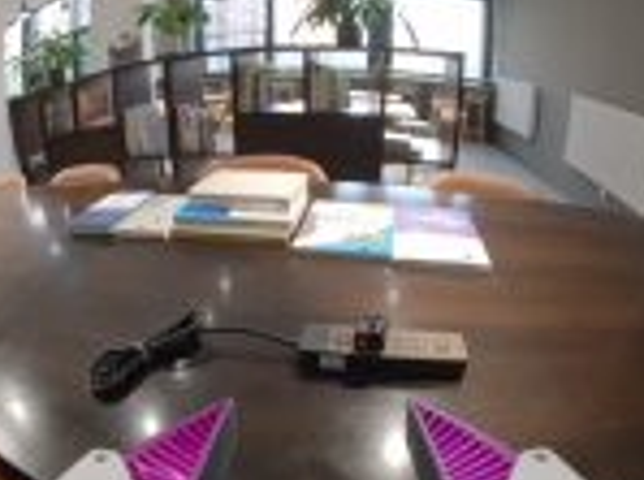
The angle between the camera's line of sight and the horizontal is 27°.
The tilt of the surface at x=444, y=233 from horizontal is 1°.
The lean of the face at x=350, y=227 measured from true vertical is 89°.
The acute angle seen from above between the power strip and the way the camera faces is 84°.
